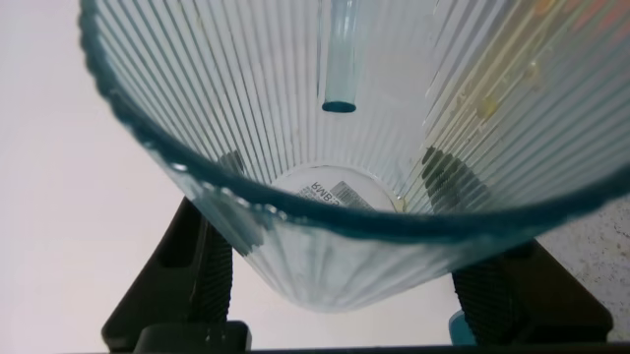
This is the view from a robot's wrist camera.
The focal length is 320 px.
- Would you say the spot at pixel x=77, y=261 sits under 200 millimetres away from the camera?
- No.
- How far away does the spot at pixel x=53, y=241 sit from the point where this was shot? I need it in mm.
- 429 millimetres or so.
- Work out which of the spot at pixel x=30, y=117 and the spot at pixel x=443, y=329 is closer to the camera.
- The spot at pixel x=30, y=117, by the look of it.
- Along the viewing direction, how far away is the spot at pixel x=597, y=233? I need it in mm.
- It's 247 millimetres away.
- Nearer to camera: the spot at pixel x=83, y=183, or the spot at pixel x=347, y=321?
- That's the spot at pixel x=83, y=183.
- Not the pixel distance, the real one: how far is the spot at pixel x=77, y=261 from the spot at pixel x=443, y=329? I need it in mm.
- ~589 millimetres
